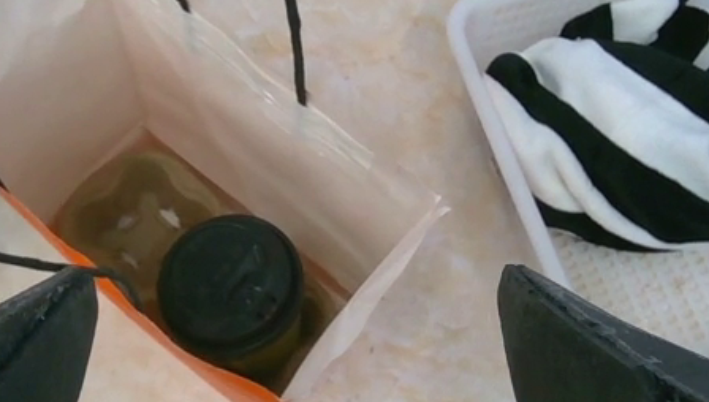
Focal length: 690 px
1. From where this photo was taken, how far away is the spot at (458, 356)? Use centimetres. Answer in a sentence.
In camera coordinates, the spot at (458, 356) has a depth of 54.7 cm.
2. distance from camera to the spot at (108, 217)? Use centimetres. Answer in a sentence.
Measured from the camera, the spot at (108, 217) is 51.7 cm away.
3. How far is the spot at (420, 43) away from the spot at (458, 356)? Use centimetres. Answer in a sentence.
Measured in 3D, the distance from the spot at (420, 43) to the spot at (458, 356) is 28.2 cm.
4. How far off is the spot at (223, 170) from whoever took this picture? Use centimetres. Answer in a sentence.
The spot at (223, 170) appears at a camera distance of 46.9 cm.
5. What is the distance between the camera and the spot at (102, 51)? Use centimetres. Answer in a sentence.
The image puts the spot at (102, 51) at a depth of 38.1 cm.
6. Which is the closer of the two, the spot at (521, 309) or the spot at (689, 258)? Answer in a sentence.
Comparing the spot at (521, 309) with the spot at (689, 258), the nearer to the camera is the spot at (521, 309).
